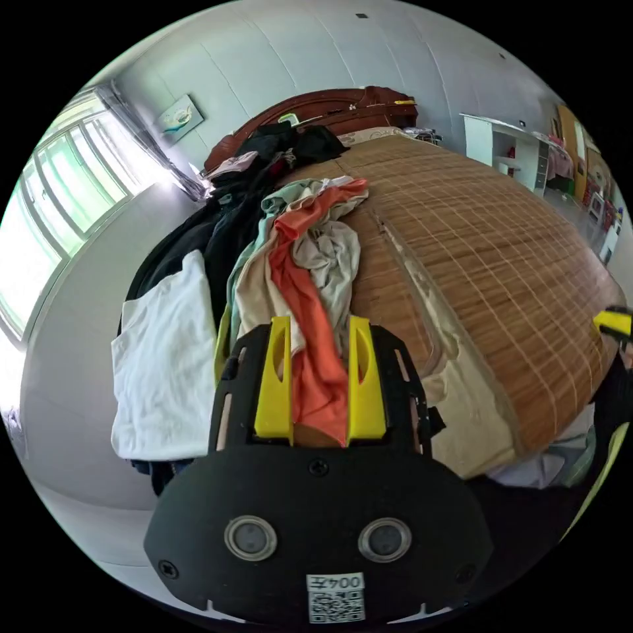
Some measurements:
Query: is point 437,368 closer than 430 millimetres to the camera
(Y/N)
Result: Y
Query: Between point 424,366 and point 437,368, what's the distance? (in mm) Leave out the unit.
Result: 30
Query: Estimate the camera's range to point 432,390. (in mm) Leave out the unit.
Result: 313
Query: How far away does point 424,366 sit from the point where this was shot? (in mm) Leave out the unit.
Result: 355
